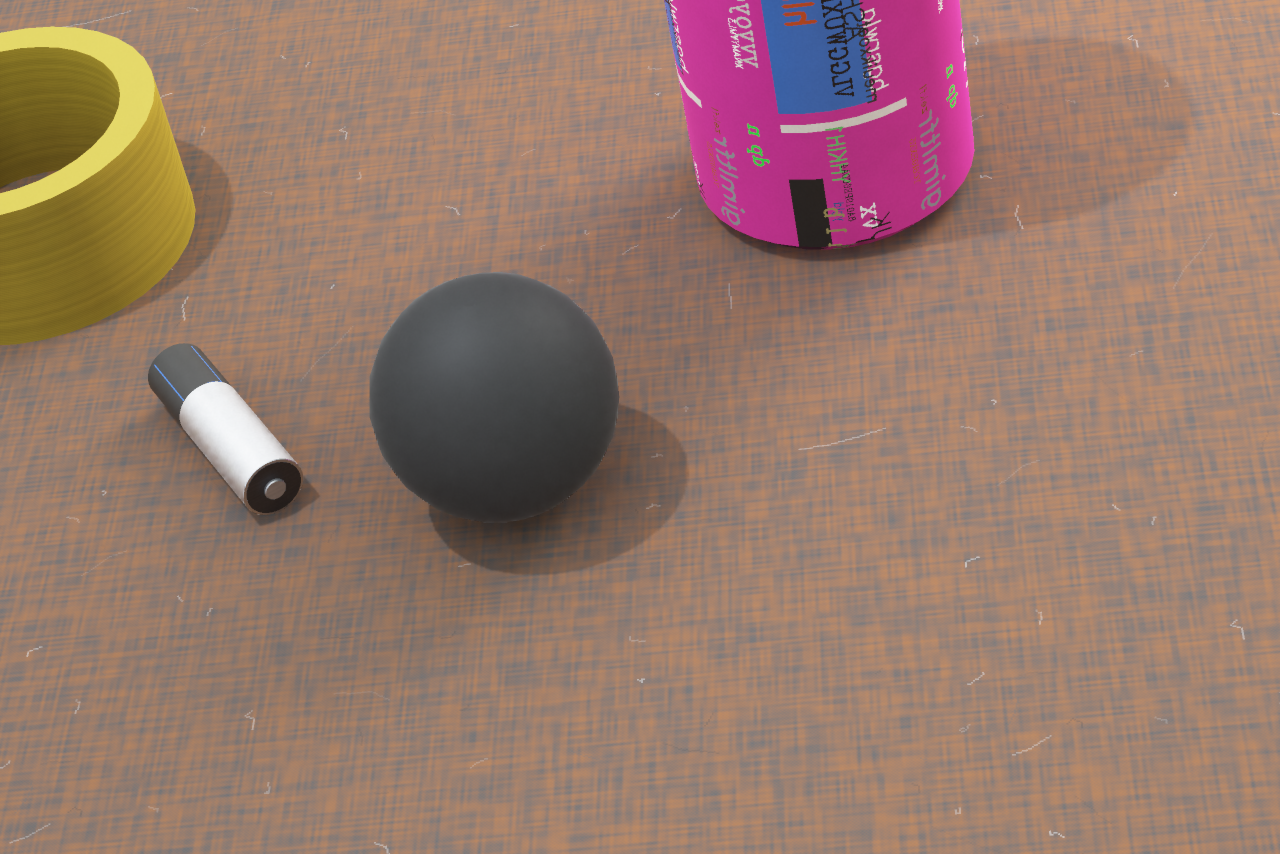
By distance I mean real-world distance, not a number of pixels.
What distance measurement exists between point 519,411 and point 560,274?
0.127m

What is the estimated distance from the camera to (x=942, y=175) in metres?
0.850

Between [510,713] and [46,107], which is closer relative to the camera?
[510,713]

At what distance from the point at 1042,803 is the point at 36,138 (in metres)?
0.422

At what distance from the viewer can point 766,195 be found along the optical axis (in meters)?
0.843

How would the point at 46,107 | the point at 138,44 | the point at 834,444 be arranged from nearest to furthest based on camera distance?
the point at 834,444, the point at 46,107, the point at 138,44

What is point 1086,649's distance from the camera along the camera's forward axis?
0.727 metres

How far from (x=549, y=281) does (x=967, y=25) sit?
16.7cm

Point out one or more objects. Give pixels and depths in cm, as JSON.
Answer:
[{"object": "battery", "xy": [225, 429], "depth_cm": 81.4}]

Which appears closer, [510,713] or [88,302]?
[510,713]

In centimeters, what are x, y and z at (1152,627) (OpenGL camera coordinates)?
(12.8, -5.0, -72.9)

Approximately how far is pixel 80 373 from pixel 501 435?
0.179 metres

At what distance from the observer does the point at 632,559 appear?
0.776m

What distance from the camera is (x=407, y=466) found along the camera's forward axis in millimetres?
764

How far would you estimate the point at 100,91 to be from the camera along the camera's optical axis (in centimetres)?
91.9

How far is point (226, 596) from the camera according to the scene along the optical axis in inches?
31.11

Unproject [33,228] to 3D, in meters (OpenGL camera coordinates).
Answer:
(-0.178, 0.058, -0.859)

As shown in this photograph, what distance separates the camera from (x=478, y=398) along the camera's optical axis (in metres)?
0.749
